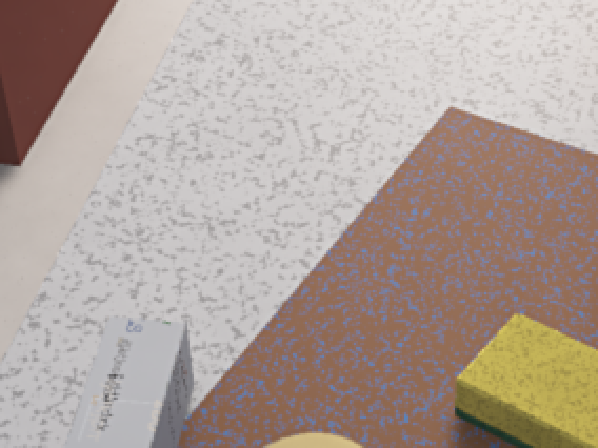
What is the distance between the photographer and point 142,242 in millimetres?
930

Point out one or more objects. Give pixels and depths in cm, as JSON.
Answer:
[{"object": "sponge", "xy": [563, 402], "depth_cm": 78.2}]

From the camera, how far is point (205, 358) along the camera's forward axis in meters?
0.86

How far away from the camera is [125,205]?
0.96 meters

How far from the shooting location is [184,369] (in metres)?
0.81

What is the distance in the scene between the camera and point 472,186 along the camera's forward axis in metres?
0.96

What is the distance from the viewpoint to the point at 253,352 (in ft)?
2.81
